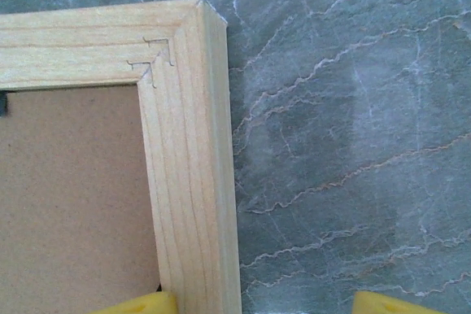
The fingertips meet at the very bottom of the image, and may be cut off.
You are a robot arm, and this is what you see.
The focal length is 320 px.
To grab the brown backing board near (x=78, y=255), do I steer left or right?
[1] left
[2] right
1
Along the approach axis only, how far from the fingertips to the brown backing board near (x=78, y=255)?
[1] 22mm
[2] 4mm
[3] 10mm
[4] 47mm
1
